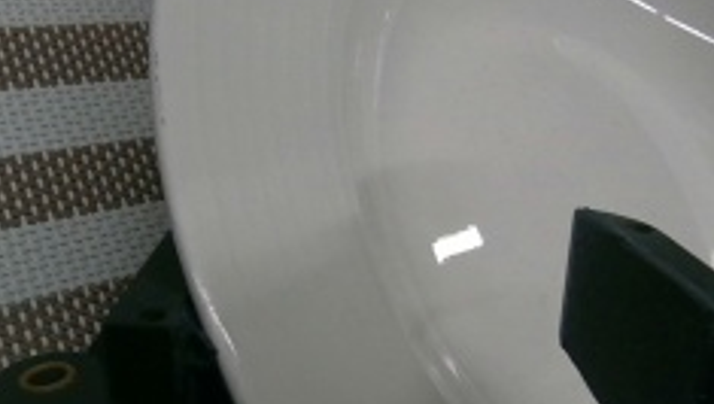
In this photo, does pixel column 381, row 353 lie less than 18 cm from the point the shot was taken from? Yes
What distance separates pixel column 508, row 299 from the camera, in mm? Roughly 131 mm.
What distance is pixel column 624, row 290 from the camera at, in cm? The depth is 8.4 cm.
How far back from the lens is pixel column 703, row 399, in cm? The camera is 6.9 cm from pixel column 703, row 399.
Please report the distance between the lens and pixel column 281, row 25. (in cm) Estimated at 9.8 cm.
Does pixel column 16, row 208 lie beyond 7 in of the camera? No
